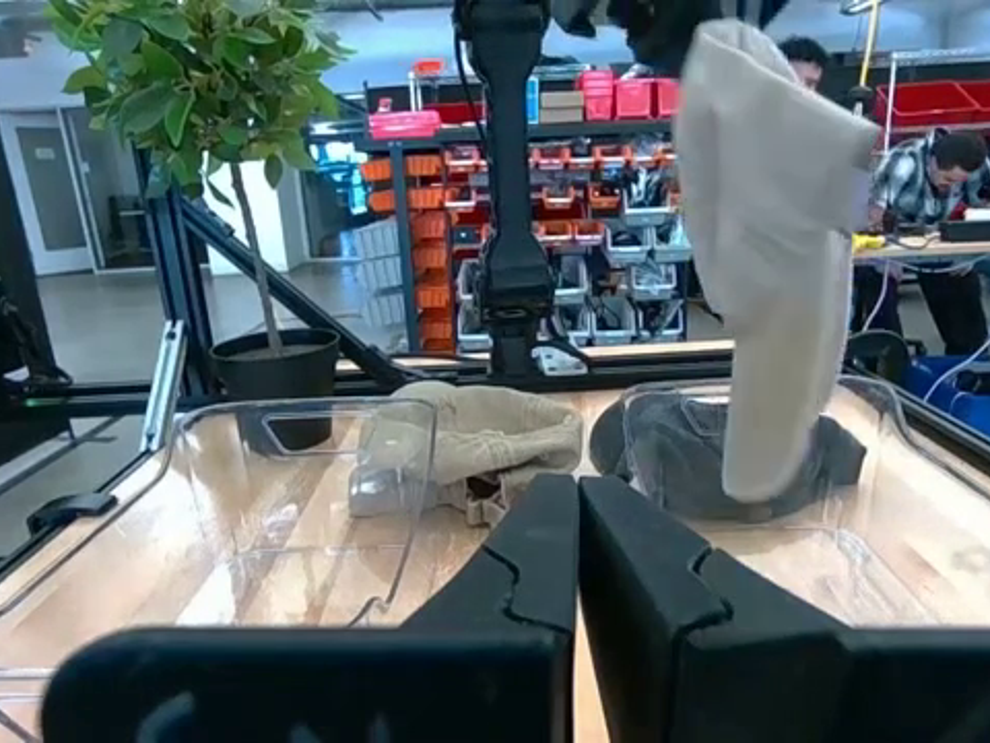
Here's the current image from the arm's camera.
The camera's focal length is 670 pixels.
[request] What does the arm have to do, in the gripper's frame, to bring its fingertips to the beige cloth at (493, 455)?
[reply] 2.6 centimeters to the left, 16.3 centimeters down, 32.9 centimeters forward
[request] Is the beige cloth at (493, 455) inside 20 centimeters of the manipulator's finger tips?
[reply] nope
